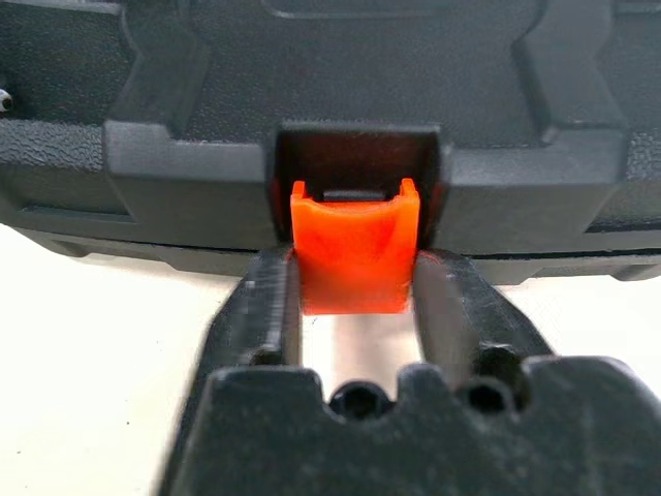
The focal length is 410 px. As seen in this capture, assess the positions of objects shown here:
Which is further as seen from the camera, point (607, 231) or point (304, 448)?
point (607, 231)

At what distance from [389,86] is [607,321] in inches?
3.84

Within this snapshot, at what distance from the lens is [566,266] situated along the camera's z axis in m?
0.12

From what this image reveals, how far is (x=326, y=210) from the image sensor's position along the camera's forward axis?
0.310ft

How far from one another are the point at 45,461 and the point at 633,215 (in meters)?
0.17

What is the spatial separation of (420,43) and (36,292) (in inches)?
5.60

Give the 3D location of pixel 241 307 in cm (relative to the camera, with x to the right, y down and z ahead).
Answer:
(-1.6, 1.1, 7.6)

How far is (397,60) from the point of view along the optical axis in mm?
101

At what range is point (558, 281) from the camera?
5.19 inches

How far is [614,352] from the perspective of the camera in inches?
4.70

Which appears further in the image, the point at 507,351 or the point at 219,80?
the point at 219,80

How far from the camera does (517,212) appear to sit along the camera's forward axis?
3.59 inches

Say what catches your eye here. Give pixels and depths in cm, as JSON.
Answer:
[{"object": "orange latch", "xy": [353, 256], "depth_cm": 10.0}]

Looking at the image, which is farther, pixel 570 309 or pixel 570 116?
pixel 570 309

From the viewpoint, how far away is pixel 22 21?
11.2cm

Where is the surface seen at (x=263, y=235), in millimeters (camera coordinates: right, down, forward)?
(-16, -3, 103)

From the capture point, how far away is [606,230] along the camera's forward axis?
0.10 m

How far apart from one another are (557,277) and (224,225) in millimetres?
106
